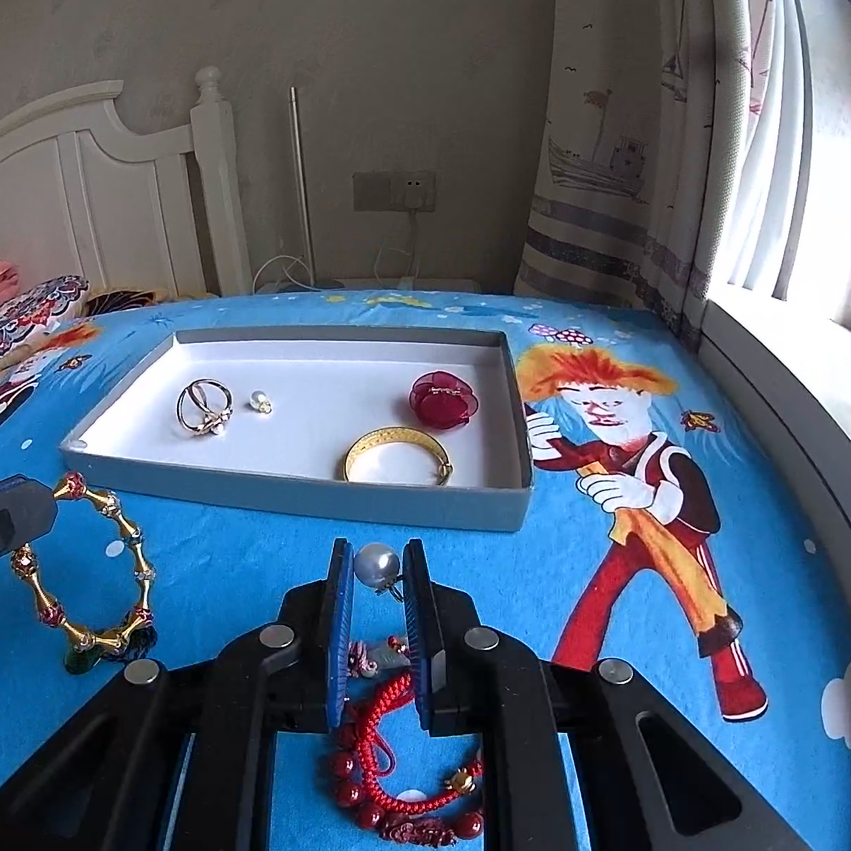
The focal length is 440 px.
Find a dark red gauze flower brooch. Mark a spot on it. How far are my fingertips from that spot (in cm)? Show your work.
Where the fingertips would meet: pixel (378, 568), depth: about 12.9 cm
Dark red gauze flower brooch: pixel (444, 400), depth: about 26.5 cm
Forward = object depth - fingertip depth = 26.5 - 12.9 = 13.6 cm
Right of the fingertips: about 4.1 cm
Down from the fingertips: about -6.6 cm
Total distance = sqrt(forward^2 + right^2 + down^2) = sqrt(13.6^2 + 4.1^2 + (-6.6)^2) = 15.7 cm
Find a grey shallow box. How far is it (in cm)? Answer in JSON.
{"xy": [334, 384], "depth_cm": 32.4}
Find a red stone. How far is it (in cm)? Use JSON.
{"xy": [350, 795], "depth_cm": 11.6}
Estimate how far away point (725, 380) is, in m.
0.311
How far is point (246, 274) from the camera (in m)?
0.945
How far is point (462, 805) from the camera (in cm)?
11.6
